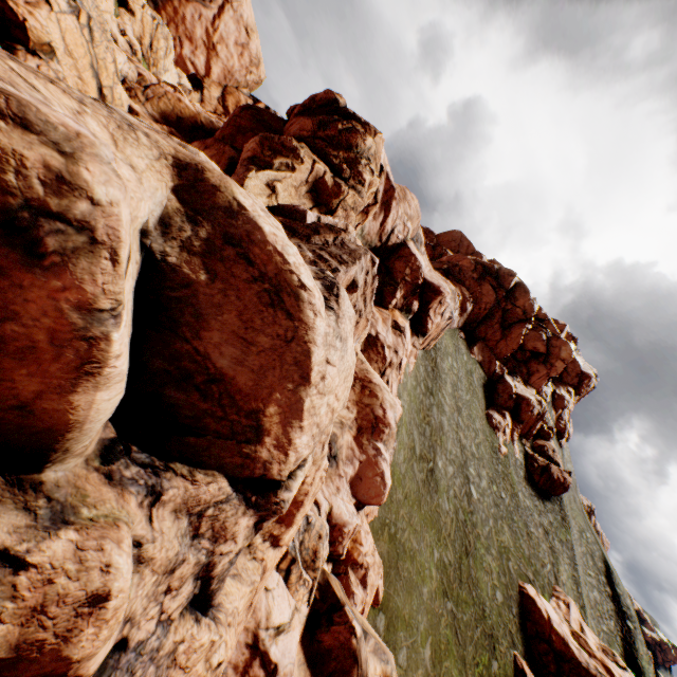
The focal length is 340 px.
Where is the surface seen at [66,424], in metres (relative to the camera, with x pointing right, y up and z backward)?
(-2.31, -0.73, -2.87)

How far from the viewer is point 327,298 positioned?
5.58m

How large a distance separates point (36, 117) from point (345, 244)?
9.83 m

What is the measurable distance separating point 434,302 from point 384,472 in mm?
16160

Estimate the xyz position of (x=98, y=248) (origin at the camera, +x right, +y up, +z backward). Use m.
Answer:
(-1.75, 0.66, -2.47)

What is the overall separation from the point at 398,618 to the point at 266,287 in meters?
23.5

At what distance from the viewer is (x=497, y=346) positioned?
5022 cm

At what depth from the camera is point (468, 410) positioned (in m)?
40.1

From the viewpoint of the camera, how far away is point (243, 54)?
194 ft

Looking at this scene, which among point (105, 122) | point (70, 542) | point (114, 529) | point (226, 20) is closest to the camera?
point (70, 542)

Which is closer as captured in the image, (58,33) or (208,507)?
(208,507)

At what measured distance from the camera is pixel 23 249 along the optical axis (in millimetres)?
2273

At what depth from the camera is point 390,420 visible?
1770 centimetres

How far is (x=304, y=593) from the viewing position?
11680mm

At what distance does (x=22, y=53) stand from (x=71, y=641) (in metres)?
28.8

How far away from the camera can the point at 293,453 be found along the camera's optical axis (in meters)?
4.77

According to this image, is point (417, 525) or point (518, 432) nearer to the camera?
point (417, 525)

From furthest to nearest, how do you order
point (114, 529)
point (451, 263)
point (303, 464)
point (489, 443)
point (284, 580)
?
point (451, 263), point (489, 443), point (284, 580), point (303, 464), point (114, 529)

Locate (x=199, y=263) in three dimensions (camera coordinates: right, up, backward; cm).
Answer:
(-179, 96, -436)

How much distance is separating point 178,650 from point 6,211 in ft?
15.7

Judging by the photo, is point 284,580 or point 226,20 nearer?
point 284,580

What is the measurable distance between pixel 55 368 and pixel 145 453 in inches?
69.6

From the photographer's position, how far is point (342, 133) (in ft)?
50.8
